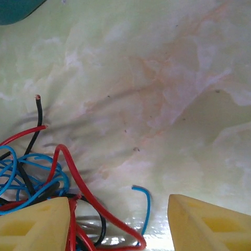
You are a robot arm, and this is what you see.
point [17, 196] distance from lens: 17.1 cm.
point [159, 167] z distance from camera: 13.6 cm.
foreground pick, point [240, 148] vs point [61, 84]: Point [240, 148].
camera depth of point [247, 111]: 11.8 cm.
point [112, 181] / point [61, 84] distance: 8.4 cm.
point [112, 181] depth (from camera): 14.7 cm.
